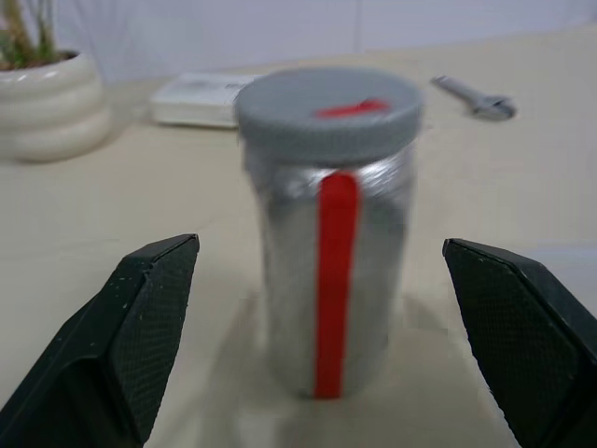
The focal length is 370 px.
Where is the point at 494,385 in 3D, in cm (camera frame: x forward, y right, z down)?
(7.6, 4.1, 3.3)

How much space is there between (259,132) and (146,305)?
39 millimetres

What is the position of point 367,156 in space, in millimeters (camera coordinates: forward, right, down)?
(72, 14, -13)

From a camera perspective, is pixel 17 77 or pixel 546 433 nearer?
pixel 546 433

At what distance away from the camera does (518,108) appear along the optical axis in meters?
0.328

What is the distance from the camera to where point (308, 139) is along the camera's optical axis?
7.1 centimetres

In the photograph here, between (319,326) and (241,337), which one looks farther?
(241,337)

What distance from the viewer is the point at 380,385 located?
0.372 feet

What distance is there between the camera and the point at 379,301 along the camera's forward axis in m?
0.101

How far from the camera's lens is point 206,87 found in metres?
0.366

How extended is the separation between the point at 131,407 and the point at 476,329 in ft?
0.240

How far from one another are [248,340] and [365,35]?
1.810 feet

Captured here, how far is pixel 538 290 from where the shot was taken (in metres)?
0.067

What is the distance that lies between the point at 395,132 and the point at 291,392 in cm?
8.7

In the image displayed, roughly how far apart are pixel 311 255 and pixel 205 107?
284mm

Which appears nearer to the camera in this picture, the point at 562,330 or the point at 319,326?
the point at 562,330

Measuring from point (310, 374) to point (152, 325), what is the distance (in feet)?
0.191

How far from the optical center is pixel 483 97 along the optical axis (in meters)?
0.347

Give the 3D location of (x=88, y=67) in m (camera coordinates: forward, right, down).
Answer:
(0.306, -0.177, -0.133)

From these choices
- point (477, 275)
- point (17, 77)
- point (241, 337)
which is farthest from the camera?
point (17, 77)

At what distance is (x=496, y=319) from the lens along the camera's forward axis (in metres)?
0.076

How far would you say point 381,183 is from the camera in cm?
7.5

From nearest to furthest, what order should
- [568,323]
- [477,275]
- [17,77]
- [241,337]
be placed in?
1. [568,323]
2. [477,275]
3. [241,337]
4. [17,77]
